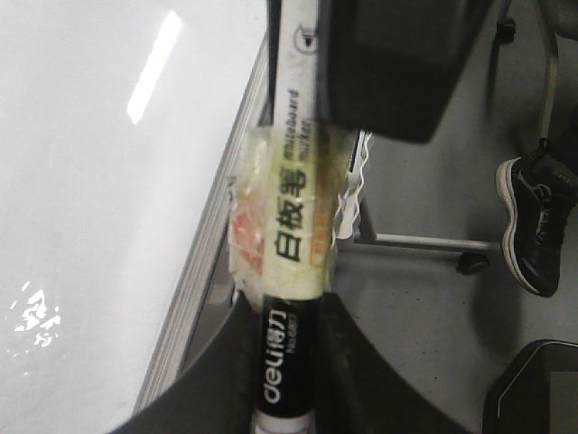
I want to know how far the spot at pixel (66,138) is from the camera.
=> The camera is 10.4 in from the spot at pixel (66,138).
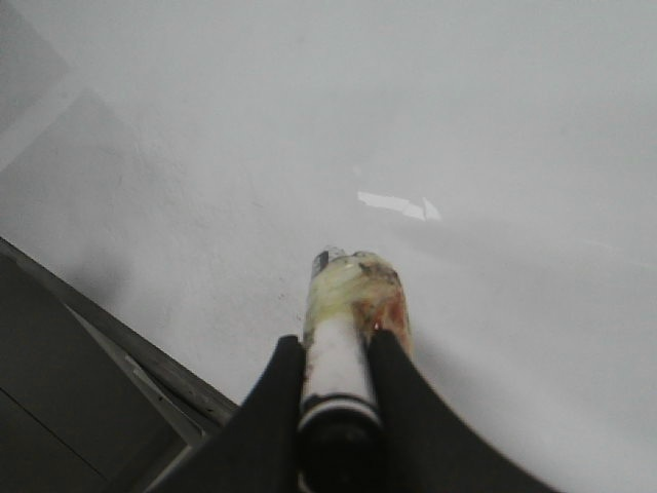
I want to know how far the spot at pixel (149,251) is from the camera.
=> The camera is 16.3 in from the spot at pixel (149,251).
